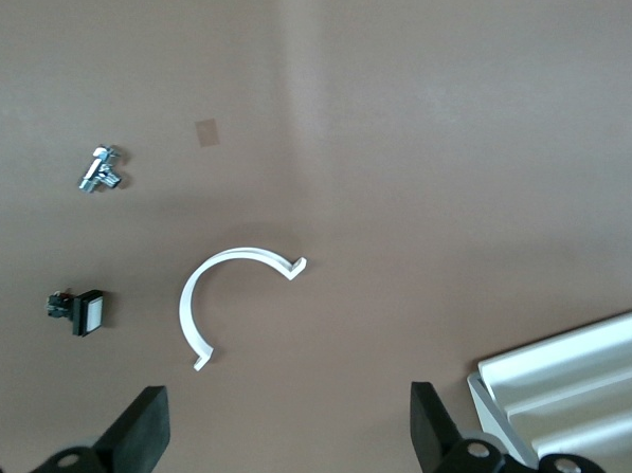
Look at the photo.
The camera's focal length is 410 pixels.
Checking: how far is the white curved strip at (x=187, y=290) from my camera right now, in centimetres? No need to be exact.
51 cm

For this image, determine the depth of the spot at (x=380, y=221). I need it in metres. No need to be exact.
0.51 m

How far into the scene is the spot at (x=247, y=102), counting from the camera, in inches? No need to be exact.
19 in

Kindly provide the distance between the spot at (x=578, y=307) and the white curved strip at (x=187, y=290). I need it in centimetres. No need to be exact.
51 cm

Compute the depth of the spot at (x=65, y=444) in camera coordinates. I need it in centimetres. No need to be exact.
56 cm

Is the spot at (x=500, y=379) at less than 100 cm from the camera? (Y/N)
Y

